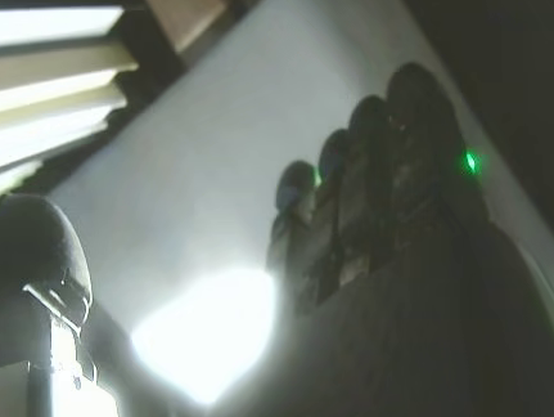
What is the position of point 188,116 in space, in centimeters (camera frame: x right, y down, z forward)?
(-8.7, -9.1, 43.4)

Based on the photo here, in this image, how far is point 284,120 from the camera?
0.389 metres

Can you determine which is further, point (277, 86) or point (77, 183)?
point (77, 183)

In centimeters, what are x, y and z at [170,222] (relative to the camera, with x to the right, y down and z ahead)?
(-12.6, 1.7, 51.3)

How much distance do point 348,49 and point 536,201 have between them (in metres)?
0.337

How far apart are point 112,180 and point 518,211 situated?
49.4 centimetres

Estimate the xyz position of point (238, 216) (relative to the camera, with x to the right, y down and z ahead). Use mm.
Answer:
(-42, 9, 466)

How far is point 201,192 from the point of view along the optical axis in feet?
1.550

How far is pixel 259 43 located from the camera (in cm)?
36.4

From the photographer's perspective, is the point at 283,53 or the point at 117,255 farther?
the point at 117,255

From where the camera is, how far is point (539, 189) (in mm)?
509

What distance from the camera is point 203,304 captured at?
562 millimetres

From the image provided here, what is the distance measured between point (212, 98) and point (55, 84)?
0.533 ft

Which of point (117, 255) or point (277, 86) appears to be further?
point (117, 255)

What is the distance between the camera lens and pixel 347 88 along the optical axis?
13.93 inches

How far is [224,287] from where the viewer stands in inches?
20.90

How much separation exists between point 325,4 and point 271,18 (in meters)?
0.044

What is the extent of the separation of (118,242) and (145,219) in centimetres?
7.1

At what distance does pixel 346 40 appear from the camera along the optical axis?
1.136 feet

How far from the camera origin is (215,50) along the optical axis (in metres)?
0.387

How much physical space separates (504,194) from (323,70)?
0.288m
